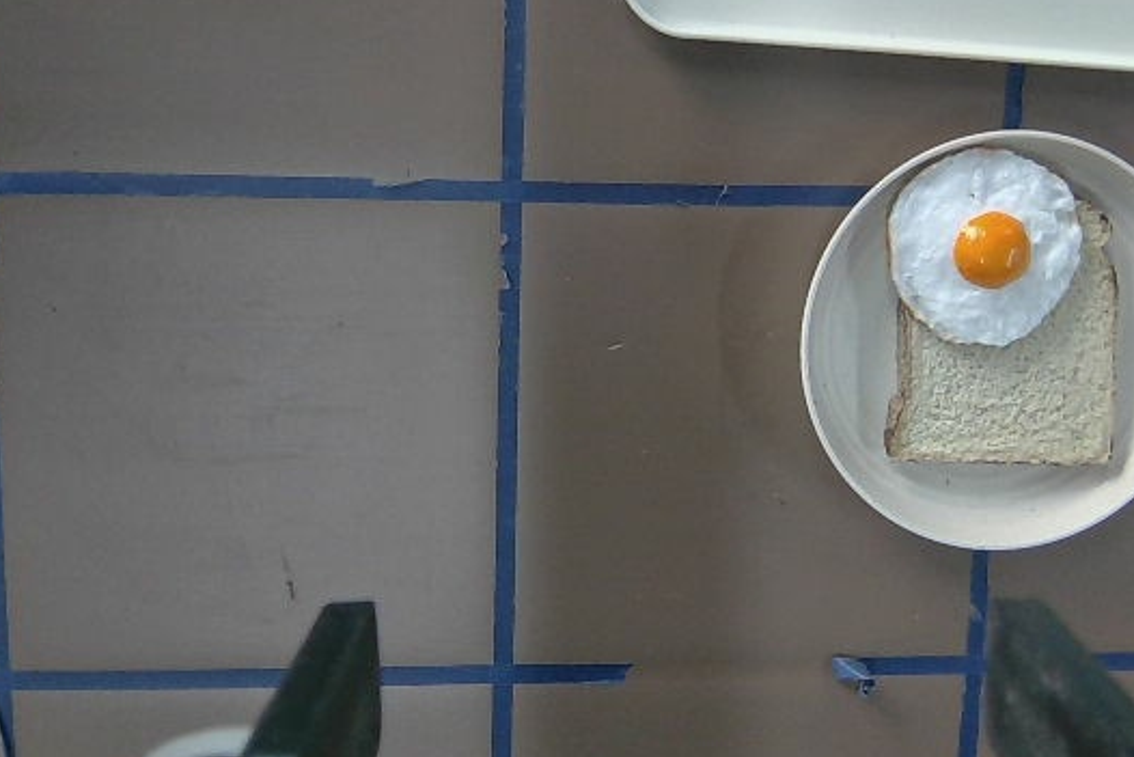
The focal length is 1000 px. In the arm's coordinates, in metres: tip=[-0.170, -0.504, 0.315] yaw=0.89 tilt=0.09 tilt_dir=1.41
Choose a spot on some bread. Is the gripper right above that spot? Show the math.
Bread: pixel (1029, 402)
Spot straight below the gripper: (574, 344)
Gap right in the picture: about 0.216 m
Gap up in the picture: about -0.033 m
Picture right, in the arm's axes = (cos(yaw), sin(yaw)) = (cos(0.89), sin(0.89)) = (0.629, 0.777)
Picture up, in the arm's axes = (-sin(yaw), cos(yaw)) = (-0.777, 0.629)
Move = gap right * picture right + gap up * picture up = 0.216 * (0.629, 0.777) + (-0.033) * (-0.777, 0.629) = (0.162, 0.147) m
New position = tip + move = (-0.170, -0.504) + (0.162, 0.147) = (-0.008, -0.357) m
Length of the move = sqrt(0.162^2 + 0.147^2) = 0.219 m
Lined up (within 0.02 m)? 0.219 >= 0.02, so no
